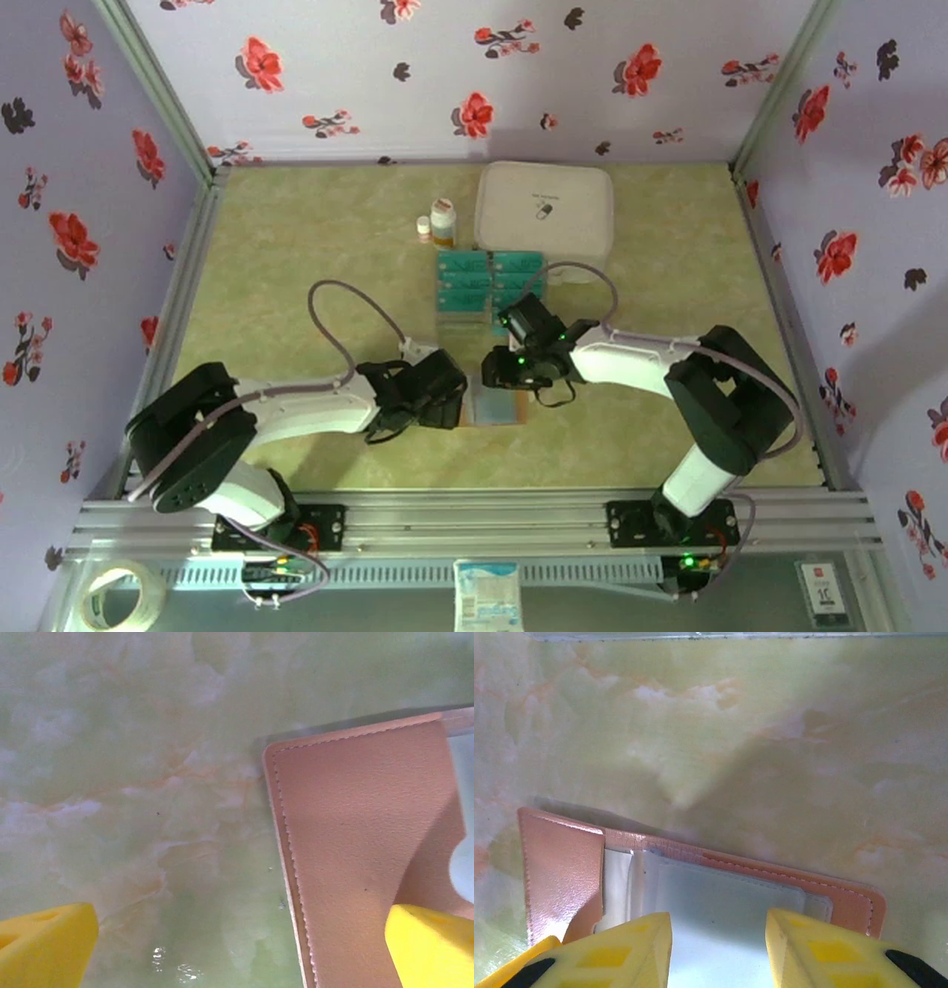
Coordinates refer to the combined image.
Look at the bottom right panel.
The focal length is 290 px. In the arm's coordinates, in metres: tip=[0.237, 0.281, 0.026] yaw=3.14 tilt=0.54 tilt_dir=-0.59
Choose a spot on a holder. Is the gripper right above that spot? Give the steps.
Holder: at (697, 891)
Spot straight below the gripper: (733, 907)
Offset right in the picture ≈ -0.014 m
Offset up in the picture ≈ 0.004 m
Picture right, in the arm's axes = (cos(yaw), sin(yaw)) = (cos(3.14), sin(3.14)) = (-1.000, 0.002)
Picture up, in the arm's axes = (-sin(yaw), cos(yaw)) = (-0.002, -1.000)
Move = offset right × picture right + offset up × picture up = -0.014 × (-1.000, 0.002) + 0.004 × (-0.002, -1.000) = (0.014, -0.004) m
New position = tip + move = (0.237, 0.281) + (0.014, -0.004) = (0.251, 0.277) m
Distance to move = √(0.014² + (-0.004)²) = 0.015 m
Lined up (within 0.02 m)? 0.015 < 0.02, so yes
